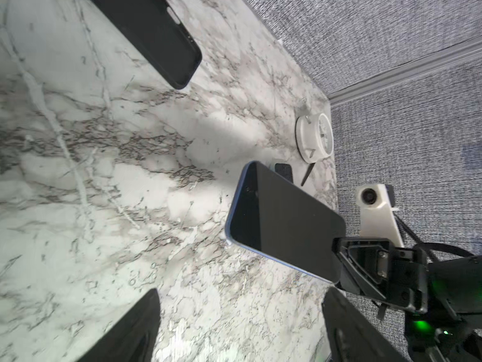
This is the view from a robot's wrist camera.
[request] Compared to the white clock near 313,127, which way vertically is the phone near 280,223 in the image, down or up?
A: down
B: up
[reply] A
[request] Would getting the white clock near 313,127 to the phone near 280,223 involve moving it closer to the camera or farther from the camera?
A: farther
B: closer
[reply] B
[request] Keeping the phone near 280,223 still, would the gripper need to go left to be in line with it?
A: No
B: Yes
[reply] A
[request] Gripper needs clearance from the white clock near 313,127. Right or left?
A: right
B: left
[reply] B
